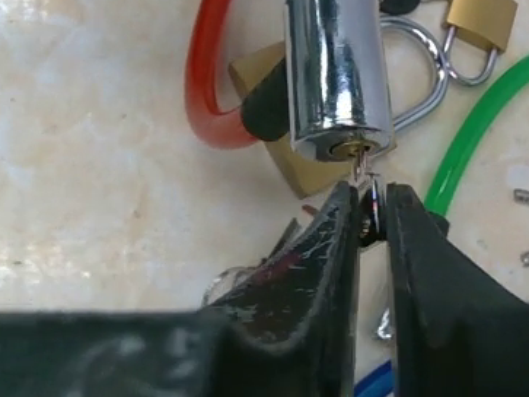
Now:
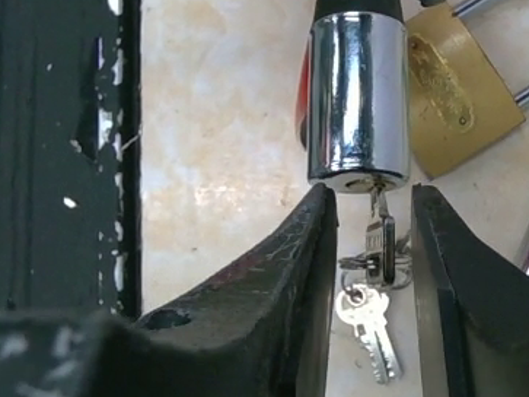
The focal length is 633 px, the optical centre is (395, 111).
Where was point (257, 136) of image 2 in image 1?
[111, 138]
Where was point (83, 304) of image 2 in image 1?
out of view
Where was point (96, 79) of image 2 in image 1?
out of view
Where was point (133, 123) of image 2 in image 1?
out of view
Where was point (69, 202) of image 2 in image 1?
out of view
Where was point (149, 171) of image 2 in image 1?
out of view
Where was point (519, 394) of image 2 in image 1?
on the gripper
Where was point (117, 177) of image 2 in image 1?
out of view
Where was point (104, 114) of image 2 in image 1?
out of view
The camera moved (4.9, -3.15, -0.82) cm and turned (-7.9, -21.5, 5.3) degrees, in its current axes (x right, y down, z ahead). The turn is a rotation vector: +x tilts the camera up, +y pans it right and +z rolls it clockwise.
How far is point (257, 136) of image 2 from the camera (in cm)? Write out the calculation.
Same point in image 1: (111, 138)
Lens distortion: small
Corrected for the turn = (111, 138) rotated by (7.9, 21.5, -5.3) degrees = (365, 65)
Parallax in x = 365 - 257 = 108 px
Pixels from centre = 365 - 395 = -30 px
Depth = (focal length * move right - pixels from centre * move ahead) / parallax = (633 * 4.9 - (-30) * (-0.82)) / 108 = (3101.7 - 24.6) / 108 = 3077.1 / 108 = 28.5 cm
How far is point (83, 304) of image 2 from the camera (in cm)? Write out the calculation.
Same point in image 1: out of view, so can't triangulate
Depth by eye: about 27.2 cm
